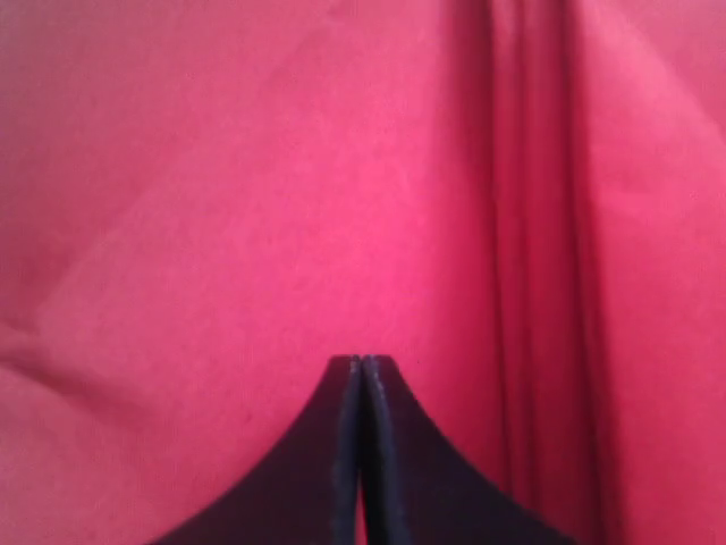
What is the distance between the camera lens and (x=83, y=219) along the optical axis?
0.459 feet

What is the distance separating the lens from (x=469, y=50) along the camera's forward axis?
6.77 inches

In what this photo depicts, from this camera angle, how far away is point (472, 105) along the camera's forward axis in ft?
0.550

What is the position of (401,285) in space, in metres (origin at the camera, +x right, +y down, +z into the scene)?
(0.011, 0.010, 0.149)

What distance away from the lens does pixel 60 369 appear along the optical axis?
0.130 metres

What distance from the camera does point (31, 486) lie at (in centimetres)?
12.2

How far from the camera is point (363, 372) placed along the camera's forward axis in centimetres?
10.6

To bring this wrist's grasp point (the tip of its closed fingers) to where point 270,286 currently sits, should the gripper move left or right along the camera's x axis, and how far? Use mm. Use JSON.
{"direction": "left", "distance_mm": 25}

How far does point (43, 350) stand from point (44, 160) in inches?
1.87

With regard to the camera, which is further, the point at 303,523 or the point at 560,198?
the point at 560,198

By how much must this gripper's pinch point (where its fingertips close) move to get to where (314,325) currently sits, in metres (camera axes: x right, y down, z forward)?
(-0.013, -0.012, 0.022)

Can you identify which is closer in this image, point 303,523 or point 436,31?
point 303,523

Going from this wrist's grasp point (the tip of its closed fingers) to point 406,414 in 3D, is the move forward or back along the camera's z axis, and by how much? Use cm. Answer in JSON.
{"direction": "back", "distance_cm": 2.9}

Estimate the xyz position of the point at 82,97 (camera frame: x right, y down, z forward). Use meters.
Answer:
(-0.073, -0.040, 0.148)

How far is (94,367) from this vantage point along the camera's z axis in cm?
13.1

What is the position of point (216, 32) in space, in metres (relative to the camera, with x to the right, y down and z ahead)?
(-0.041, -0.061, 0.160)

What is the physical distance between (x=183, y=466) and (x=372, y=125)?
10.1cm

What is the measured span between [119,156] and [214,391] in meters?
0.065

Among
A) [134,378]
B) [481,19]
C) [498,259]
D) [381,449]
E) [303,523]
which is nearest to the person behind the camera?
[303,523]

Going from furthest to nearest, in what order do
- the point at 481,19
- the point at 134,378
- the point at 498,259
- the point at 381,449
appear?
the point at 481,19, the point at 498,259, the point at 134,378, the point at 381,449

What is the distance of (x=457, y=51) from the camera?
0.171 meters

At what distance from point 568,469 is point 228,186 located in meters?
0.113

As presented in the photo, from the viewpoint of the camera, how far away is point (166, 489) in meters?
0.126

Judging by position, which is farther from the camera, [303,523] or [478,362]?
[478,362]

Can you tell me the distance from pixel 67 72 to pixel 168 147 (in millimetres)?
33

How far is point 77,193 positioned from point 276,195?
0.161 feet

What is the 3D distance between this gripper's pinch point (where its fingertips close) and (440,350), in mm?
32
